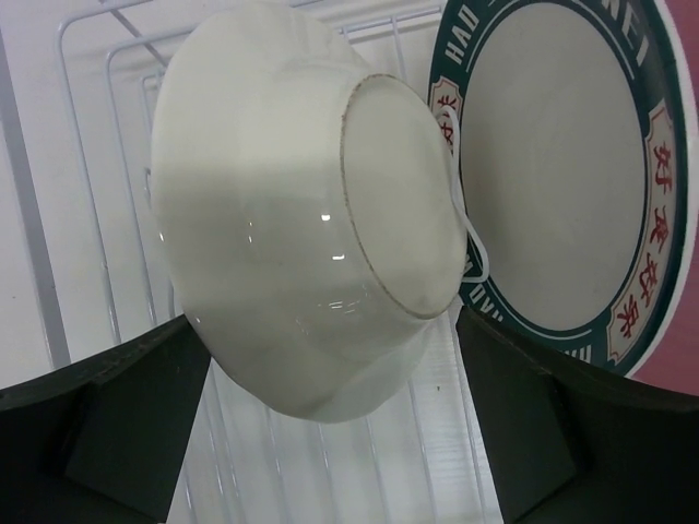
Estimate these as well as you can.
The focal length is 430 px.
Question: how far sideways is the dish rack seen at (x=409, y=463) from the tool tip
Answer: I'd say 4.3 cm to the right.

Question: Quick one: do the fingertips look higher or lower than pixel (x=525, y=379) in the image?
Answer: The fingertips are higher in the image.

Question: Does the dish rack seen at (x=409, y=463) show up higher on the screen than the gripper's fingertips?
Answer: No.

